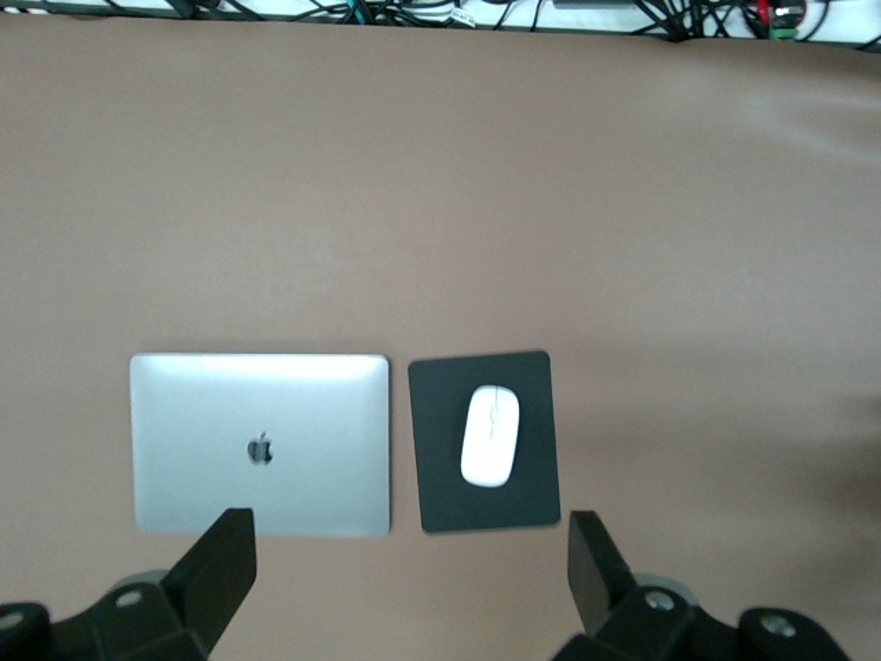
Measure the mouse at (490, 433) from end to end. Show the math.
Real size ≈ 11.7 cm
Opposite edges: (484, 487), (496, 386)
Apparent size = √((496 - 484)² + (487 - 386)²) = 102 px
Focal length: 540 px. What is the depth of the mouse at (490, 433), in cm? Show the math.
Depth = focal length × real size / apparent size = 540 × 11.7 / 102 = 61.9 cm
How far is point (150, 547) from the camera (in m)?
0.637
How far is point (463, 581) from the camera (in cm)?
63.1
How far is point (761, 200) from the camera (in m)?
0.599
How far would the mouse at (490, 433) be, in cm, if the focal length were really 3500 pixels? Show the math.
Depth = focal length × real size / apparent size = 3500 × 11.7 / 102 = 401.5 cm
